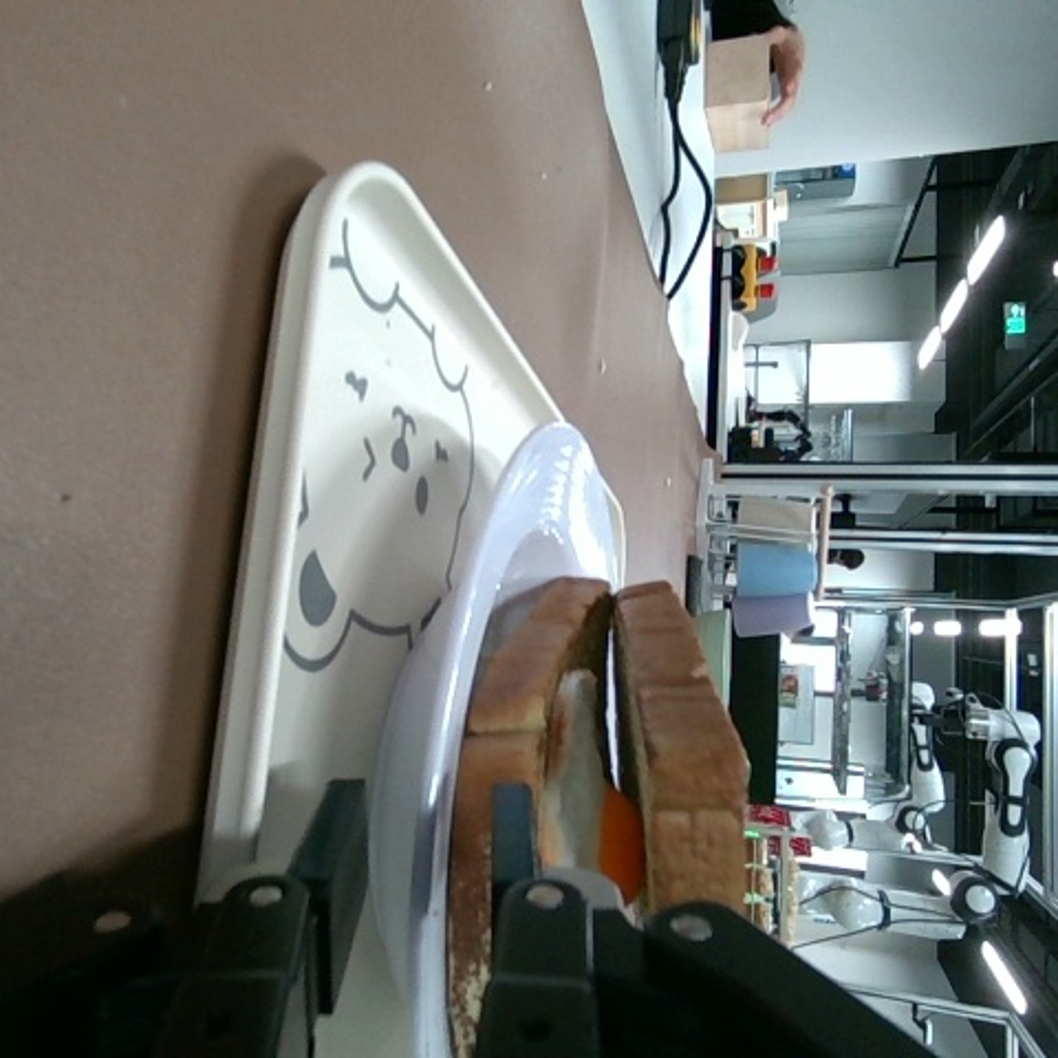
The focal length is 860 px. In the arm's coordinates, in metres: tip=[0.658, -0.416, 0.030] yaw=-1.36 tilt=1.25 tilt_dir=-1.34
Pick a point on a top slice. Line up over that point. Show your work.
Top slice: pixel (679, 706)
Going straight down, the gripper lands at: (276, 840)
Gap right in the image ≈ 0.059 m
Gap up in the image ≈ 0.018 m
Image right, in the arm's axes = (cos(yaw), sin(yaw)) = (cos(-1.36), sin(-1.36)) = (0.209, -0.978)
Image up, in the arm's axes = (-sin(yaw), cos(yaw)) = (0.978, 0.209)
Move = gap right × image right + gap up × image up = 0.059 × (0.209, -0.978) + 0.018 × (0.978, 0.209) = (0.030, -0.054) m
New position = tip + move = (0.658, -0.416) + (0.030, -0.054) = (0.688, -0.470) m
Distance to move = √(0.030² + (-0.054)²) = 0.062 m
Already lined up (within 0.02 m)? 0.062 ≥ 0.02, so no
